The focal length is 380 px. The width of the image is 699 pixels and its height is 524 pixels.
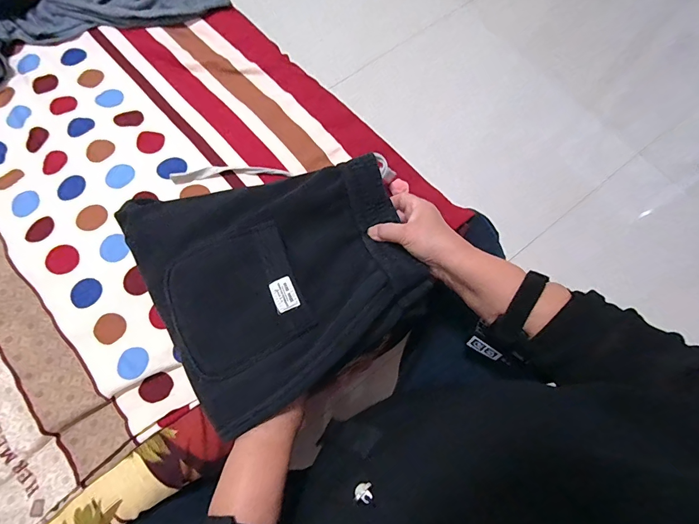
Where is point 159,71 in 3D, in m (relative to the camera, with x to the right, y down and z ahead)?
(-0.309, -0.306, 0.619)

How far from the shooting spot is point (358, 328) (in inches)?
15.70

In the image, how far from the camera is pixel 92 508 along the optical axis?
1.337 feet

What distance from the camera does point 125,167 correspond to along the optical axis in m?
0.542

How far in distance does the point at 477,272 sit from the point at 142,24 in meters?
0.684

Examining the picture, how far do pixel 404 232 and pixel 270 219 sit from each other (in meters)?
0.151

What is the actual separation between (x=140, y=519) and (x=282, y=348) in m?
0.289

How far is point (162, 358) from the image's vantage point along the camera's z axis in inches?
18.03

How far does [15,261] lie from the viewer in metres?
0.484

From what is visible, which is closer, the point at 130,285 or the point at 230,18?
the point at 130,285

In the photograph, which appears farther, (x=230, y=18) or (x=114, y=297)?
(x=230, y=18)

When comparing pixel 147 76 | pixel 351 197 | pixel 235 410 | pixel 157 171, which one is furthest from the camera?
pixel 147 76

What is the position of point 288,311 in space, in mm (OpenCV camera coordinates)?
(-66, 54, 393)

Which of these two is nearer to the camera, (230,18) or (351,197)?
(351,197)

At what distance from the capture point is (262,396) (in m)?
0.395

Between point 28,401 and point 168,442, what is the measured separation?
0.177 metres

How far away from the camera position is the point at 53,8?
660 millimetres

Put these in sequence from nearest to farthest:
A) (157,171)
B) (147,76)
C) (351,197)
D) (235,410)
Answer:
(235,410)
(351,197)
(157,171)
(147,76)

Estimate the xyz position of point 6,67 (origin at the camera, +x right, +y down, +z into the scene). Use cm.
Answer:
(-56.8, -32.0, 62.3)

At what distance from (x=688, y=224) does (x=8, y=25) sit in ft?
5.933

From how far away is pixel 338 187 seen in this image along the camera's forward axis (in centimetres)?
44.6

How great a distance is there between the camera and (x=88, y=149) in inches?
21.87

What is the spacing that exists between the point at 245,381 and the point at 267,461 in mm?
83
